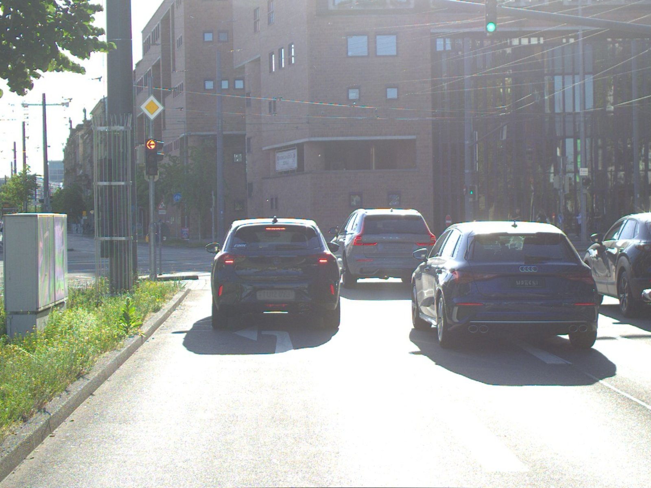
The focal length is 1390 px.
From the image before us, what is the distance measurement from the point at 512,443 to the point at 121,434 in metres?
2.69

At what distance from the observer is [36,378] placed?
10997 millimetres

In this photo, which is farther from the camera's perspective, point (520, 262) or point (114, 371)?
point (520, 262)

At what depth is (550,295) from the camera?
14.8m

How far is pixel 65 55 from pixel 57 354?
2.96m

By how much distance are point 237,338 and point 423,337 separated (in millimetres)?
2296

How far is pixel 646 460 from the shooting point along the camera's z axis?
8.68m

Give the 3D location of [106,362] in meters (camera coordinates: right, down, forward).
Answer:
(-1.99, 1.08, 12.74)

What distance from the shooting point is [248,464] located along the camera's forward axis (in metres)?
8.54

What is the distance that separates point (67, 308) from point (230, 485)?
9.28 m

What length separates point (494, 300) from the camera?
14.8 m

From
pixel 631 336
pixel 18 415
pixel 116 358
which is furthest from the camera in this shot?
pixel 631 336

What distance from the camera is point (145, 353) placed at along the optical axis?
14.9 meters

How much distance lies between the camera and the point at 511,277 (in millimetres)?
14879

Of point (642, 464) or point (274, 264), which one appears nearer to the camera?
point (642, 464)

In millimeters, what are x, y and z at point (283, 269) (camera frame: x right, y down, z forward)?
(-534, 330, 17810)

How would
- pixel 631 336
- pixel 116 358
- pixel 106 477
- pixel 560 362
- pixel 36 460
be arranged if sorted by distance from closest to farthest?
pixel 106 477, pixel 36 460, pixel 116 358, pixel 560 362, pixel 631 336

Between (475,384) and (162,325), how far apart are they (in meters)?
6.12

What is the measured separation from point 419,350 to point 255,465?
7.22m

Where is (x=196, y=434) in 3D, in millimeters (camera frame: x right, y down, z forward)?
(-894, 1308, 9665)

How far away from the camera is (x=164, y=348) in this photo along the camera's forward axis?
51.1 feet

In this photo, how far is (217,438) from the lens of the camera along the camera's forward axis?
9454mm

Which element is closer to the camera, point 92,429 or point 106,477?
point 106,477
